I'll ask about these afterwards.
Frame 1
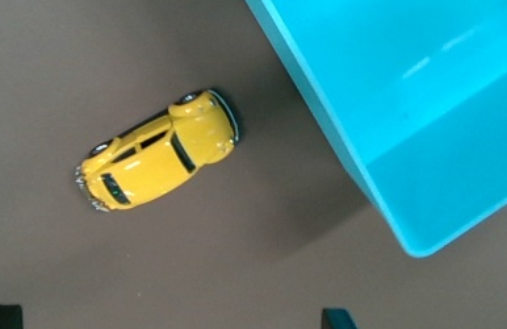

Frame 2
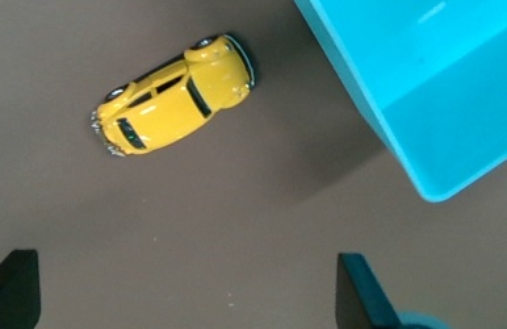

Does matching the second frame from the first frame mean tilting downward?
Yes.
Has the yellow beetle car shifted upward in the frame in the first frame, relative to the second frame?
No.
